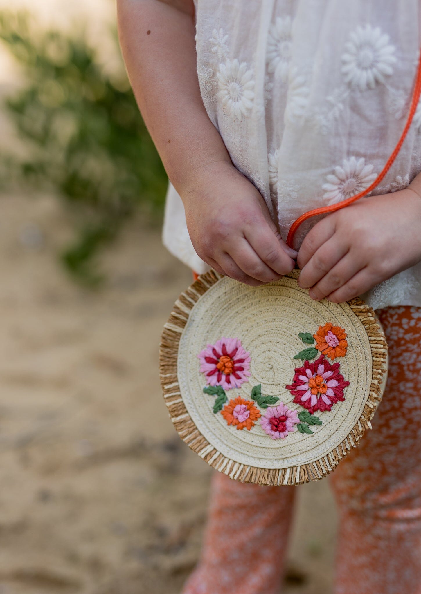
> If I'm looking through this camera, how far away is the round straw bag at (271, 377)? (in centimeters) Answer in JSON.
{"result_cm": 60.9}
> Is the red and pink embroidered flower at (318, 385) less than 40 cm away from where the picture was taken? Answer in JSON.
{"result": false}
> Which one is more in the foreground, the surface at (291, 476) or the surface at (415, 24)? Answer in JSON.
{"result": "surface at (415, 24)"}
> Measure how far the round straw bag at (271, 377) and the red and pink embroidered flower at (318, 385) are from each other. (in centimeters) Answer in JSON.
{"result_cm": 3.9}
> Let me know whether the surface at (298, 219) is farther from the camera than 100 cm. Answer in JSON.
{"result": false}
